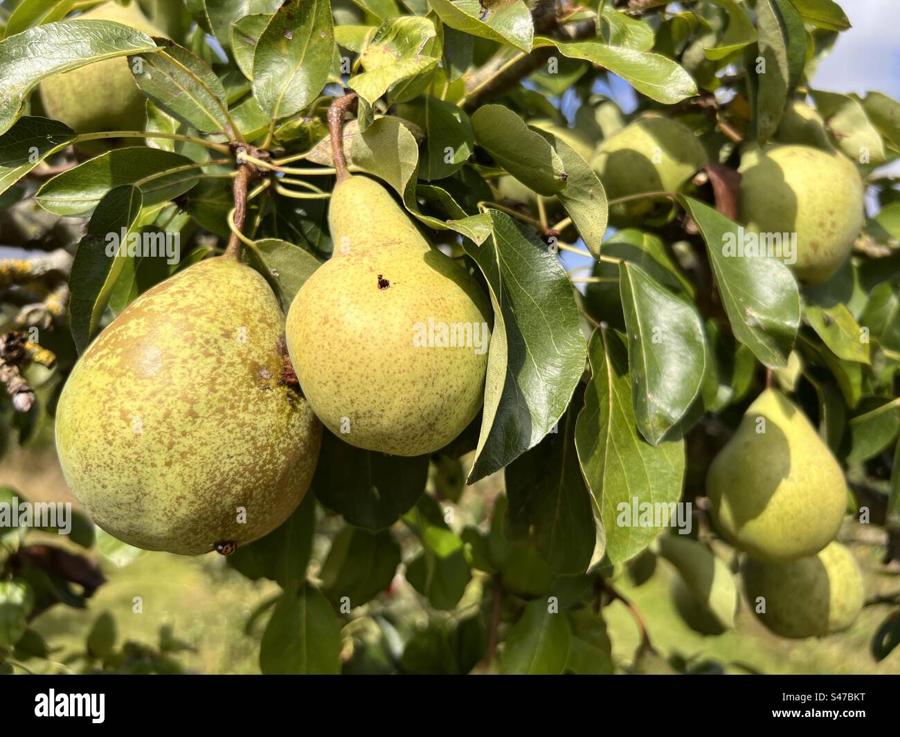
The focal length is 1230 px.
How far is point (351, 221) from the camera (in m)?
0.38
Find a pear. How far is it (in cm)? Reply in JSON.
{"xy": [188, 416], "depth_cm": 35.4}
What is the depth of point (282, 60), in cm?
40.8
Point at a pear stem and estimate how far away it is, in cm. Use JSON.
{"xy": [239, 210], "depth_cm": 39.9}
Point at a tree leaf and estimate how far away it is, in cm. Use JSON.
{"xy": [525, 344], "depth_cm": 37.6}
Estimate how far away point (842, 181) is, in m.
0.50
